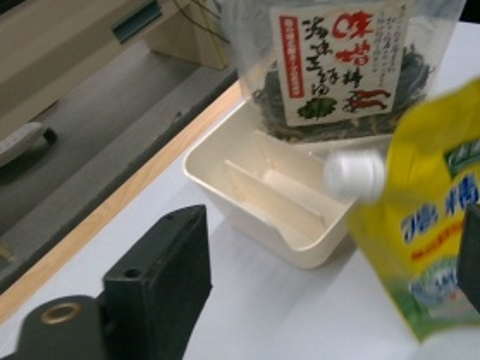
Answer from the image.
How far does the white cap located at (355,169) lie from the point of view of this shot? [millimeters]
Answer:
Looks like 159 millimeters.
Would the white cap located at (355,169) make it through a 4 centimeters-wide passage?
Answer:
Yes
